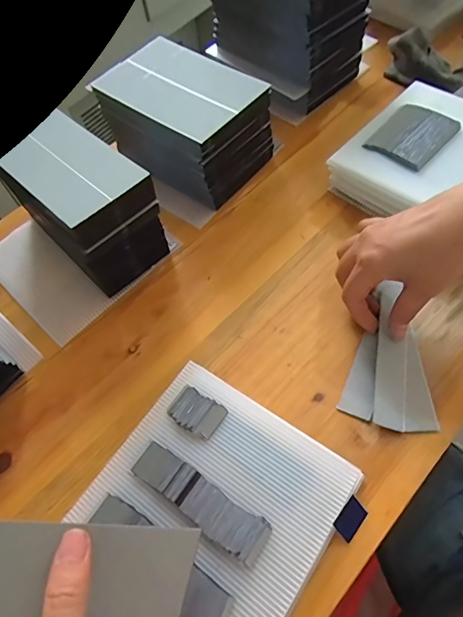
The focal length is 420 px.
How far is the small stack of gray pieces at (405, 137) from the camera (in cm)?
42.7
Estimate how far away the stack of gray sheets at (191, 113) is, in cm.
46.8
